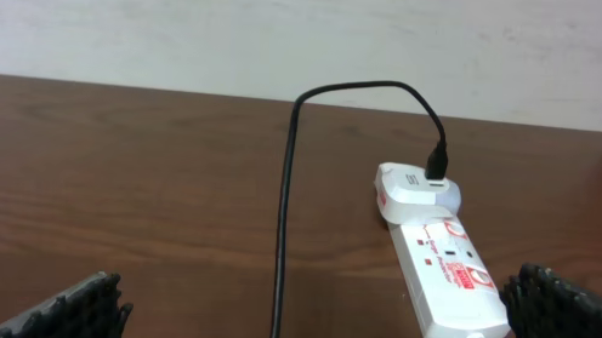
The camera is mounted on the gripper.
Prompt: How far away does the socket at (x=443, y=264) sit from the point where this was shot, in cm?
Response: 30.7cm.

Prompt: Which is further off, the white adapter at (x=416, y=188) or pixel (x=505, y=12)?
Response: Pixel (x=505, y=12).

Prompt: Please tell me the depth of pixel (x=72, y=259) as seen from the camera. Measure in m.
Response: 0.307m.

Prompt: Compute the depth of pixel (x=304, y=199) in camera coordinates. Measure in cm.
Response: 39.8cm.

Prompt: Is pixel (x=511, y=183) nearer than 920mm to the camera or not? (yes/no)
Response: Yes.

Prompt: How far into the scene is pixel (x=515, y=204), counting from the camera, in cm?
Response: 42.9cm.

